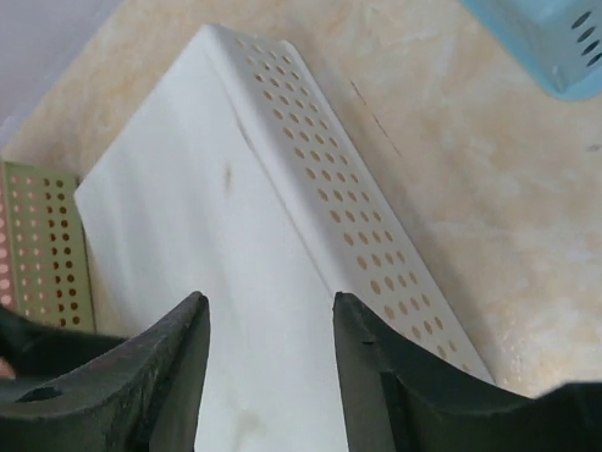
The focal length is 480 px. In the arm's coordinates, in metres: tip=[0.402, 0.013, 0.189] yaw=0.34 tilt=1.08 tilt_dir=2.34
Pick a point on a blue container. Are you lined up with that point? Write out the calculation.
Blue container: pixel (580, 9)
Where the gripper would land if lowered vertically: (455, 283)
Offset right in the picture ≈ 0.076 m
Offset up in the picture ≈ 0.112 m
Picture right, in the arm's axes = (cos(yaw), sin(yaw)) = (cos(0.34), sin(0.34)) = (0.943, 0.333)
Picture up, in the arm's axes = (-sin(yaw), cos(yaw)) = (-0.333, 0.943)
Move = offset right × picture right + offset up × picture up = 0.076 × (0.943, 0.333) + 0.112 × (-0.333, 0.943) = (0.034, 0.131) m
Goal = tip + move = (0.402, 0.013) + (0.034, 0.131) = (0.436, 0.144) m
Length of the move = √(0.034² + 0.131²) = 0.135 m
Lined up (within 0.02 m)? 0.135 ≥ 0.02, so no
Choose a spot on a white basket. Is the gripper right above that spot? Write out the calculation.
White basket: pixel (235, 192)
Where the gripper would land if lowered vertically: (455, 283)
Offset right in the picture ≈ -0.098 m
Offset up in the picture ≈ 0.053 m
Picture right, in the arm's axes = (cos(yaw), sin(yaw)) = (cos(0.34), sin(0.34)) = (0.943, 0.333)
Picture up, in the arm's axes = (-sin(yaw), cos(yaw)) = (-0.333, 0.943)
Move = offset right × picture right + offset up × picture up = -0.098 × (0.943, 0.333) + 0.053 × (-0.333, 0.943) = (-0.110, 0.017) m
Goal = tip + move = (0.402, 0.013) + (-0.110, 0.017) = (0.292, 0.030) m
Length of the move = √((-0.110)² + 0.017²) = 0.111 m
Lined up (within 0.02 m)? 0.111 ≥ 0.02, so no
